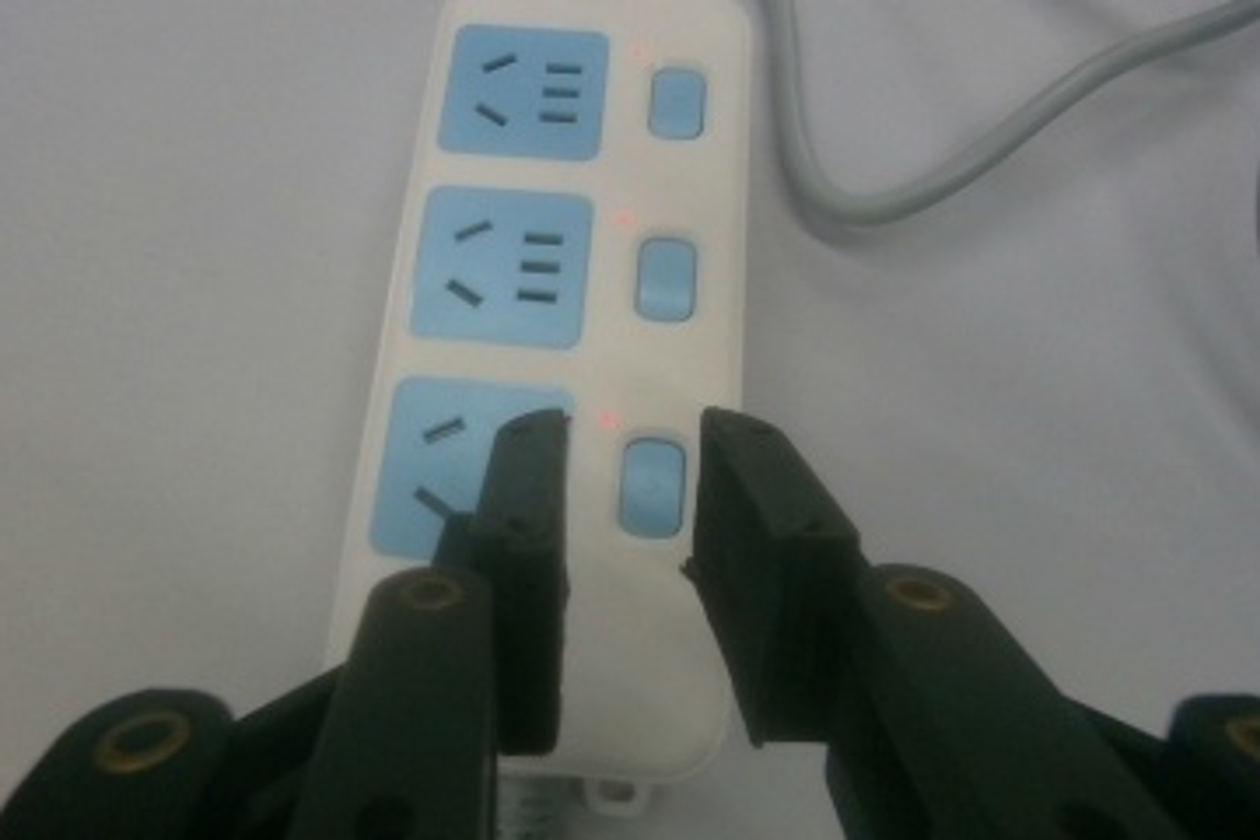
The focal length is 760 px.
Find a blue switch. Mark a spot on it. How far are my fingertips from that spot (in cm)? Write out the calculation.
Where the fingertips would meet: pixel (626, 464), depth ~ 11.2 cm
Blue switch: pixel (656, 484), depth ~ 13.9 cm
Ahead = object depth - fingertip depth = 13.9 - 11.2 = 2.7 cm
Right of the fingertips ~ 0.8 cm
Down from the fingertips ~ 0.5 cm
Straight-line distance = sqrt(ahead**2 + right**2 + down**2) = sqrt(2.7**2 + 0.8**2 + 0.5**2) = 2.9 cm
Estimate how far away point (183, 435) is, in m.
0.17
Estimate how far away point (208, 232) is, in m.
0.19
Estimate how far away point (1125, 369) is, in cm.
17.4
